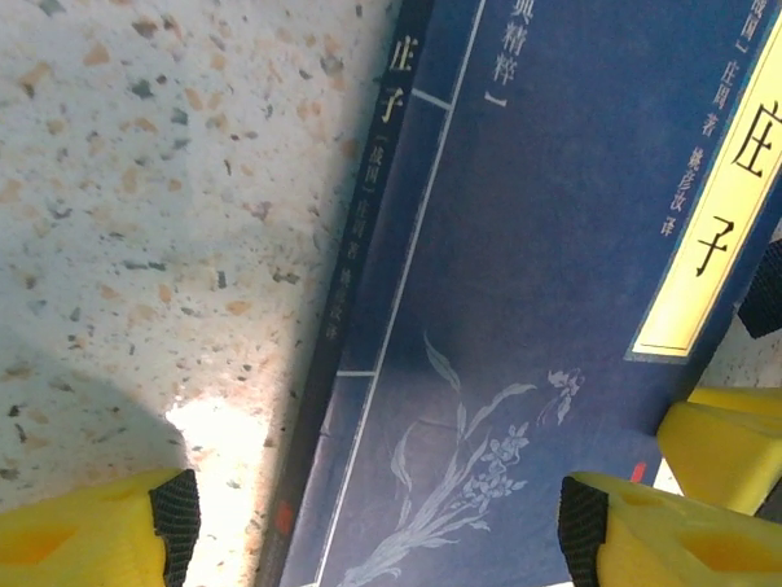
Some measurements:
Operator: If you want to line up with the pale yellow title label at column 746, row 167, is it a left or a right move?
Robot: right
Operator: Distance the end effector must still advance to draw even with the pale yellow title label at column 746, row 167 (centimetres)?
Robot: approximately 7.5 centimetres
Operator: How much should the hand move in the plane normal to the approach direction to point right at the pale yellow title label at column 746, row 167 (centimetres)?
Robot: right: 10.2 centimetres; up: 4.6 centimetres
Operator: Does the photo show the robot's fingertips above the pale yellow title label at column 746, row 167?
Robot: no
